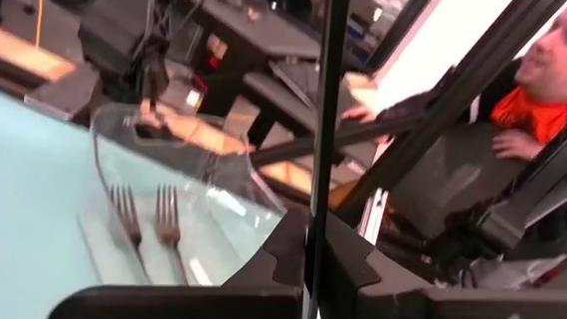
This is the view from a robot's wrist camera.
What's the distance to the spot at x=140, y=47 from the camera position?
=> Approx. 12.5 inches.
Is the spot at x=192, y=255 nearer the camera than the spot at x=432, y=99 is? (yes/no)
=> Yes.
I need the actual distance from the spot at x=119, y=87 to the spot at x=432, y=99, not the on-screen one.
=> Approx. 14.5 inches.
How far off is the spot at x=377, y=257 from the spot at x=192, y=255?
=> Approx. 11.6 inches.
